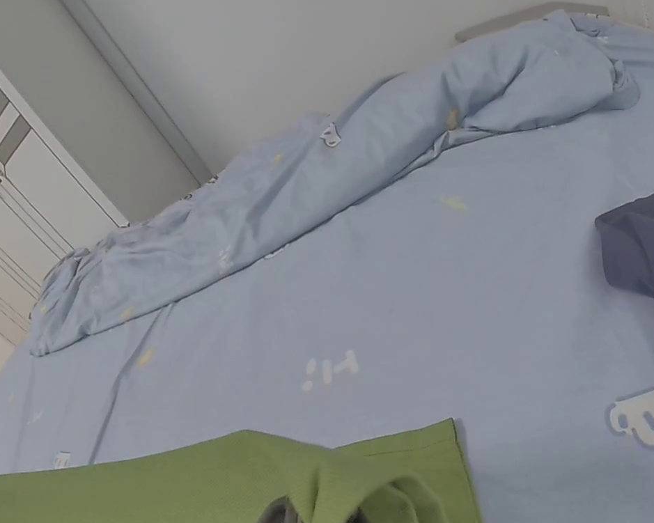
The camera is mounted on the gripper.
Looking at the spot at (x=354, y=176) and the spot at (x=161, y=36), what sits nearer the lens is the spot at (x=354, y=176).
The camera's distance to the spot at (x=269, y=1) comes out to 1145 millimeters.
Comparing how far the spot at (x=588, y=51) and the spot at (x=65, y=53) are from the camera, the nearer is the spot at (x=588, y=51).
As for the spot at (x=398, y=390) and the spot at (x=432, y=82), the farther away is the spot at (x=432, y=82).
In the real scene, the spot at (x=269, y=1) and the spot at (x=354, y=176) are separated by 1070 millimeters, point to point.
